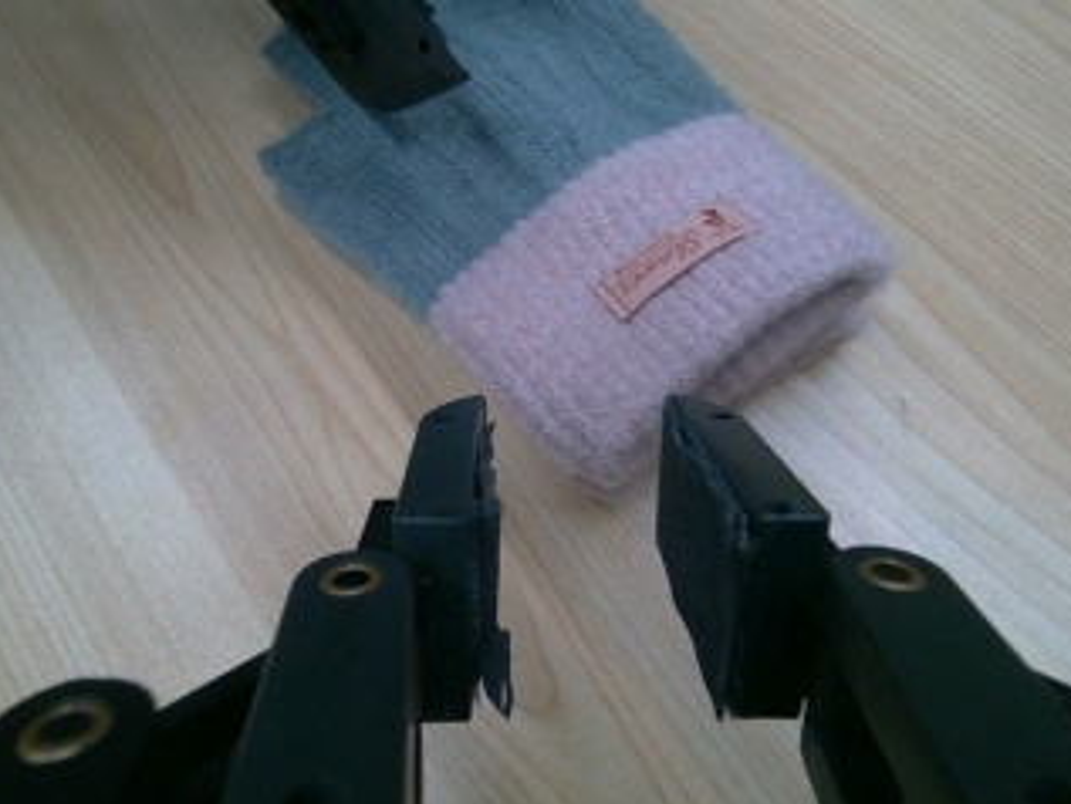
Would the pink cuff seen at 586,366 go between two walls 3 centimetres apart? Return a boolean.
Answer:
false
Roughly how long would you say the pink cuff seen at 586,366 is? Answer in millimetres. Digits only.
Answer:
76
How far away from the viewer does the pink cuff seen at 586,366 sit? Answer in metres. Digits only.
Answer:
0.131
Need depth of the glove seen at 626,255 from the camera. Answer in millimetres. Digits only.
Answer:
138
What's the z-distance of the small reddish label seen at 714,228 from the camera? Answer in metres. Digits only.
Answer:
0.137
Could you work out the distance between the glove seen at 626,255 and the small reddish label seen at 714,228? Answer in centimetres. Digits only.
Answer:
1.7
